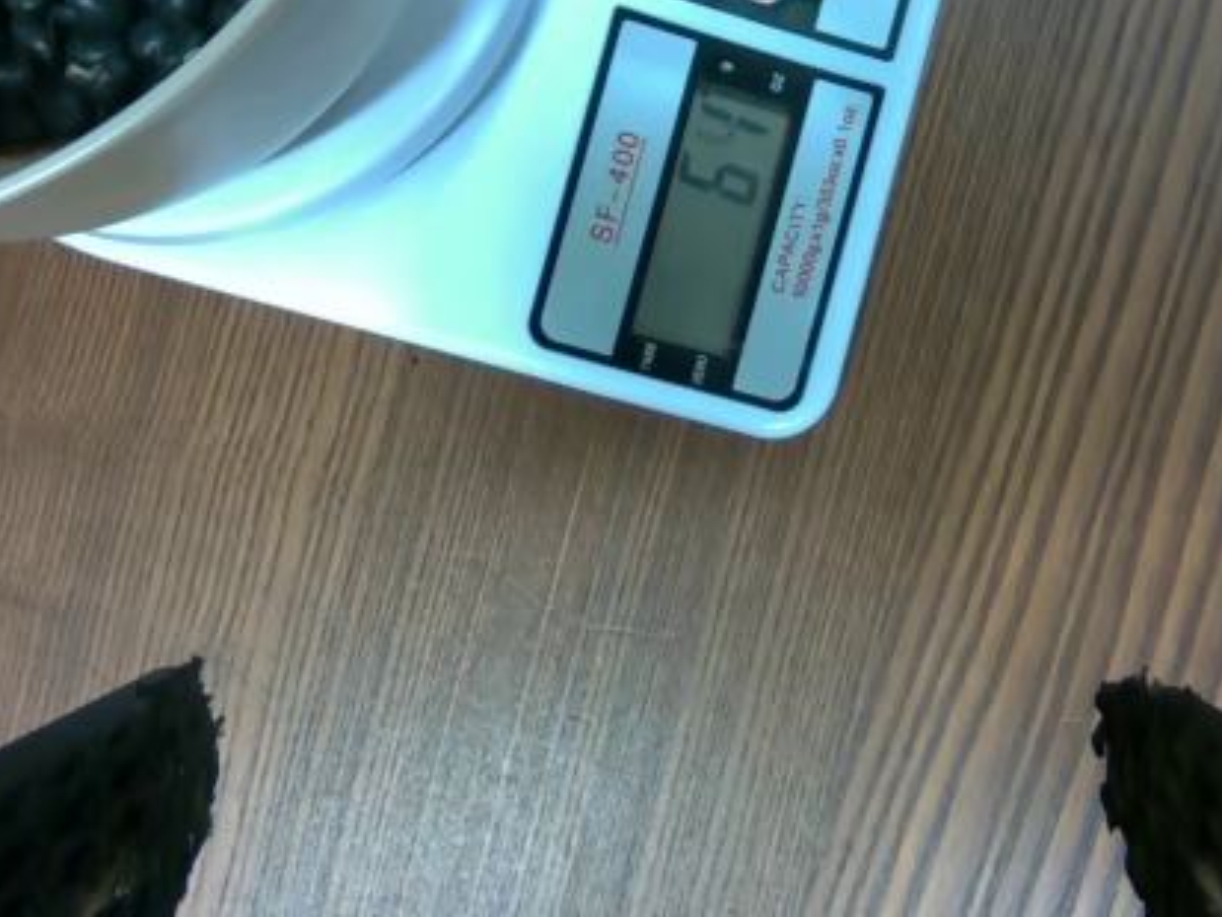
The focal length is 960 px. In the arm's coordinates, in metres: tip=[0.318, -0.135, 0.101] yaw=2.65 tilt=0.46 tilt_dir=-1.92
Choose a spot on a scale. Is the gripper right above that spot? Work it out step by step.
Scale: pixel (726, 205)
Going straight down, the gripper lands at: (714, 545)
Offset right in the image ≈ 0.003 m
Offset up in the image ≈ 0.069 m
Image right, in the arm's axes = (cos(yaw), sin(yaw)) = (cos(2.65), sin(2.65)) = (-0.882, 0.472)
Image up, in the arm's axes = (-sin(yaw), cos(yaw)) = (-0.472, -0.882)
Move = offset right * image right + offset up * image up = 0.003 * (-0.882, 0.472) + 0.069 * (-0.472, -0.882) = (-0.035, -0.059) m
Goal = tip + move = (0.318, -0.135) + (-0.035, -0.059) = (0.283, -0.194) m
Distance to move = sqrt((-0.035)^2 + (-0.059)^2) = 0.069 m
Lined up (within 0.02 m)? 0.069 >= 0.02, so no
